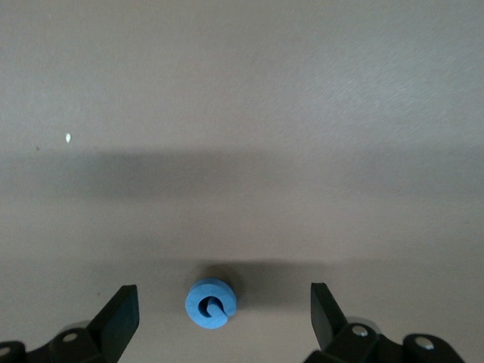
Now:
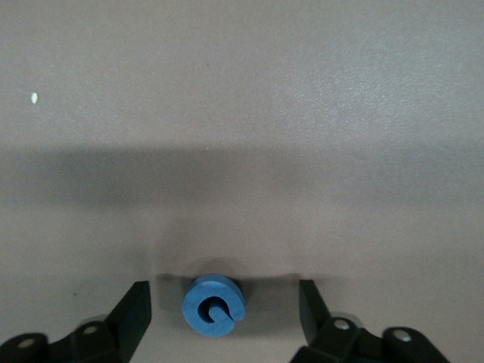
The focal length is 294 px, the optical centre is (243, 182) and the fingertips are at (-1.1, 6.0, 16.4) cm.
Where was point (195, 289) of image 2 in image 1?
[196, 289]
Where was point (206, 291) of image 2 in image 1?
[205, 292]
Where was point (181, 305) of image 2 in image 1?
[185, 301]
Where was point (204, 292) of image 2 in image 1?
[203, 292]
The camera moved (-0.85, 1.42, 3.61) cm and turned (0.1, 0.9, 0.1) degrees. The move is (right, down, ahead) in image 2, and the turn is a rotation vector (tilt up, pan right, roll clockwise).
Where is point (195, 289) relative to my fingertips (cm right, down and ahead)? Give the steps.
In image 1: (196, 289)
Lens distortion: small
With the camera's turn undone = (196, 289) rotated by (-0.1, -0.9, -0.1) degrees = (191, 290)
Parallax in x = 191 - 195 = -4 px, too small to triangulate
Depth ≈ 14.8 cm
Right of the camera = (x - centre x) · depth / focal length = (195 - 243) · 14.8 / 294 = -2.4 cm
Down from the camera = (y - centre y) · depth / focal length = (289 - 182) · 14.8 / 294 = 5.4 cm
Offset = (right, down, depth) - fingertips = (-2.4, 5.4, 14.8) - (-1.1, 6.0, 16.4) = (-1.3, -0.6, -1.6) cm
Is that point where the fingertips would close? yes
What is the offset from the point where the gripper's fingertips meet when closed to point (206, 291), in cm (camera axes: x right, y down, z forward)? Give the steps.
In image 1: (205, 292)
Lens distortion: small
With the camera's turn undone = (205, 292) rotated by (-0.1, -0.9, -0.1) degrees = (200, 293)
Parallax in x = 200 - 206 = -6 px, too small to triangulate
Depth ≈ 14.7 cm
Right of the camera = (x - centre x) · depth / focal length = (206 - 243) · 14.7 / 294 = -1.8 cm
Down from the camera = (y - centre y) · depth / focal length = (291 - 182) · 14.7 / 294 = 5.5 cm
Offset = (right, down, depth) - fingertips = (-1.8, 5.5, 14.7) - (-1.1, 6.0, 16.4) = (-0.7, -0.5, -1.7) cm
Is that point where the fingertips would close? yes
